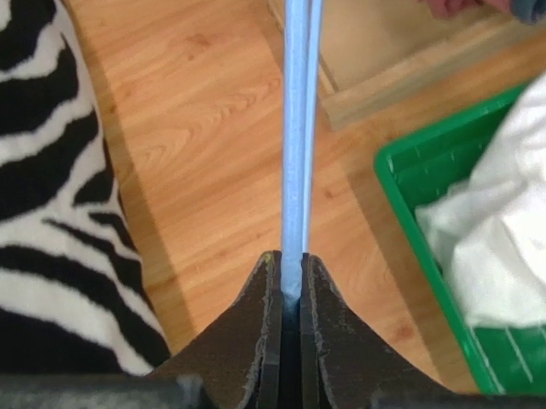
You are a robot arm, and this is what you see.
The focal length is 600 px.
(1) What's farther from the viewpoint: the spot at <367, 7> or the spot at <497, 197>?
Solution: spot at <367, 7>
(2) How far from the spot at <151, 332> is the spot at <497, 197> in meters?
Solution: 0.292
(3) how much further is the spot at <110, 145> than the spot at <135, 279> from the cam
Answer in meters.
Solution: 0.113
(4) For this image, determine the depth of the spot at <390, 73>. Answer in meters.
Solution: 0.517
(5) Say how far the spot at <367, 7> is from the spot at <135, 279>. Answer in meters.
Solution: 0.339
